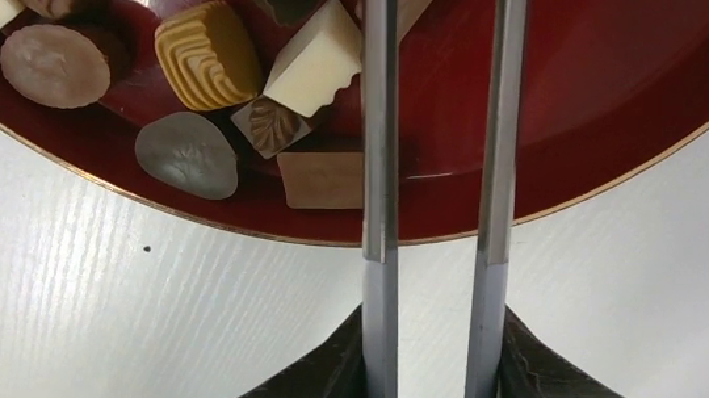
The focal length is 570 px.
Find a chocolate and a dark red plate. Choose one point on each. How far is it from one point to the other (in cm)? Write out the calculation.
Chocolate: pixel (63, 63), depth ≈ 16.7 cm
Dark red plate: pixel (679, 11), depth ≈ 16.4 cm
Gap in the image plane ≈ 18.2 cm
Depth gap = 16.7 - 16.4 = 0.3 cm
Total distance = sqrt(gap in the image plane^2 + depth gap^2) = sqrt(18.2^2 + 0.3^2) = 18.2 cm
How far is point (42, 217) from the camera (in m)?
0.23
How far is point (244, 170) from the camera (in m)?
0.19
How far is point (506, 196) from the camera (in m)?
0.09
